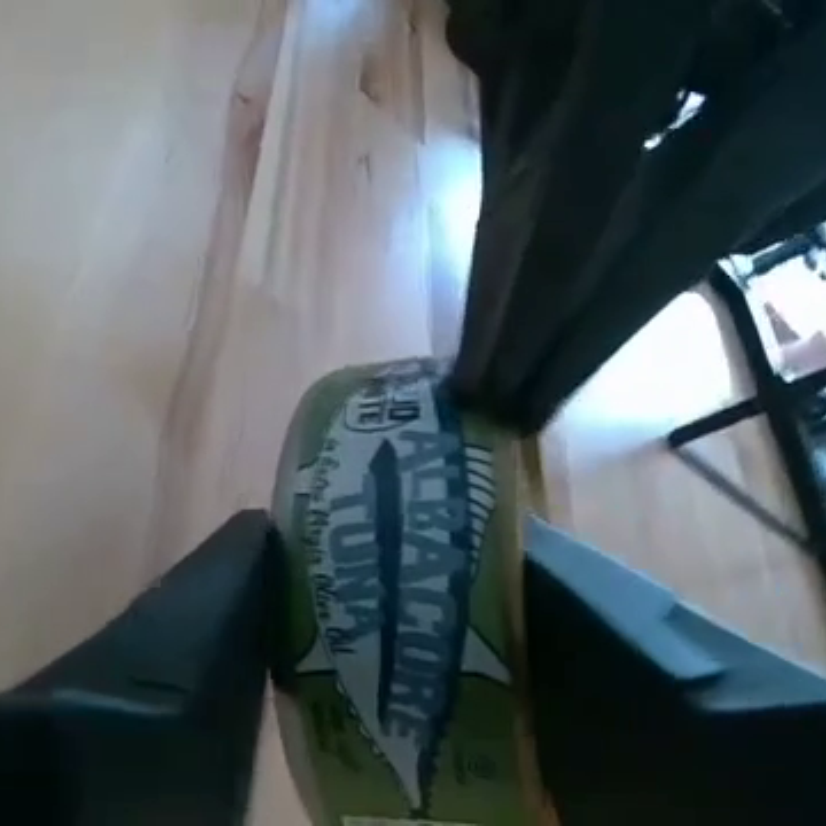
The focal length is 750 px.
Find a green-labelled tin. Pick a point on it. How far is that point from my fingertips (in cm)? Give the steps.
Where the fingertips would meet: at (395, 541), depth ≈ 10.9 cm
Green-labelled tin: at (395, 471), depth ≈ 9.3 cm
Forward = object depth - fingertip depth = 9.3 - 10.9 = -1.6 cm
Right of the fingertips ≈ -0.2 cm
Down from the fingertips ≈ -1.1 cm
Distance = sqrt(forward^2 + right^2 + down^2) = sqrt((-1.6)^2 + (-0.2)^2 + (-1.1)^2) = 2.0 cm
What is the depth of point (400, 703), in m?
0.083
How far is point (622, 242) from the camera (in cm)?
9.7
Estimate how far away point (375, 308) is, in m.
0.270
